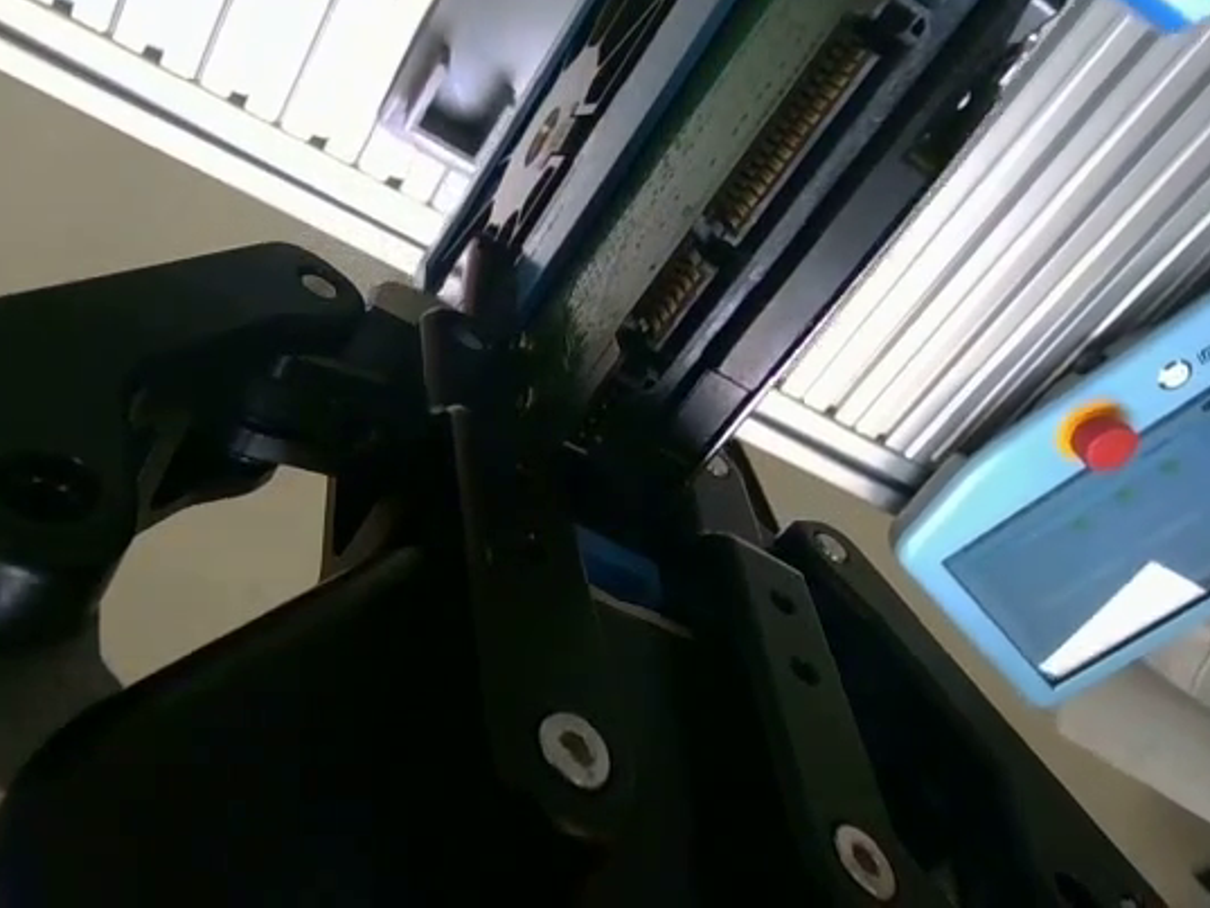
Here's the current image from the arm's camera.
**Would you mind estimating how wide the red button near (1105,440) is?
[a] 5.0 centimetres
[b] 3.1 centimetres**
b

**Tell me how far into the scene the red button near (1105,440) sits, measured from the camera.
[a] 25.1 centimetres
[b] 45.4 centimetres
[c] 81.9 centimetres
[d] 148.0 centimetres**
b

